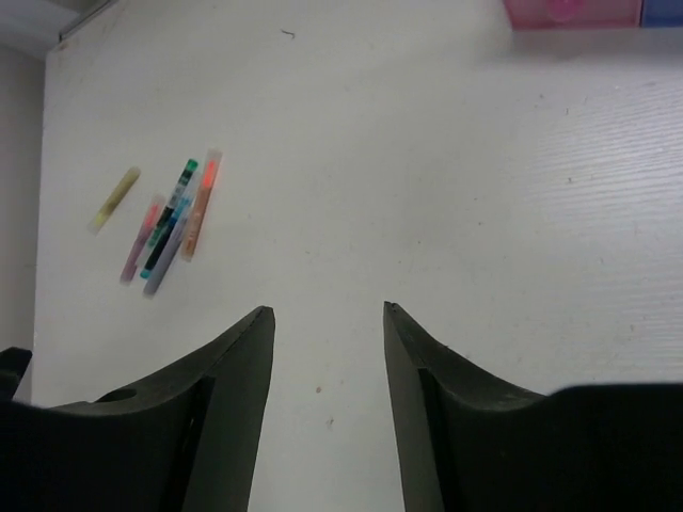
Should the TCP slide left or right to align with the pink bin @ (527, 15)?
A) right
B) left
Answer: A
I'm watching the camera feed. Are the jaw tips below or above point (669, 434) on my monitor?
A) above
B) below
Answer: A
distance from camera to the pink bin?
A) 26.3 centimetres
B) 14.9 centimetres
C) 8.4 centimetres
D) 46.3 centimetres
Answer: A
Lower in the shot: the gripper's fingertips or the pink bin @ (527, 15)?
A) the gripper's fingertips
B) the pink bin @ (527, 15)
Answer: A
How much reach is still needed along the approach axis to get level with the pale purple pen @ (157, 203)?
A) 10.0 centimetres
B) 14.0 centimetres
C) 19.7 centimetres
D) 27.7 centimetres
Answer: D
